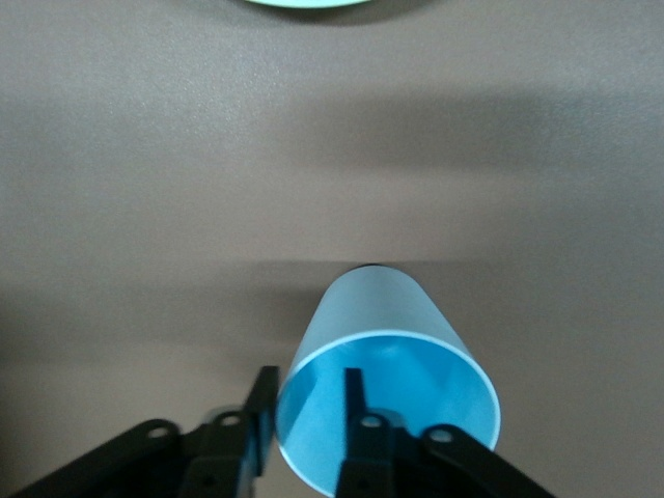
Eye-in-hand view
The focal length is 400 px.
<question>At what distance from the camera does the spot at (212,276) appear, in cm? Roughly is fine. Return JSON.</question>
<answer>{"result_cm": 21}</answer>
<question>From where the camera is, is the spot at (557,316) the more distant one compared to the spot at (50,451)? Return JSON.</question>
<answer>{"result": false}</answer>
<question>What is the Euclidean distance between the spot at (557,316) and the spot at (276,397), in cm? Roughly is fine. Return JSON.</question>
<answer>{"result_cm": 16}</answer>
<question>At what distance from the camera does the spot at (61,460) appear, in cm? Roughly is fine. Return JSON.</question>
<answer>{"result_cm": 26}</answer>
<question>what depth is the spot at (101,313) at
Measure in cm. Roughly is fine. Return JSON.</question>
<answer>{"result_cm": 22}</answer>
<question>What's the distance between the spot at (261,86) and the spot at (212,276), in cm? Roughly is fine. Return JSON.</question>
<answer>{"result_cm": 10}</answer>
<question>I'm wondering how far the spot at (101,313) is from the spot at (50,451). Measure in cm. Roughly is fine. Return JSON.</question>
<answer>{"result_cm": 12}</answer>
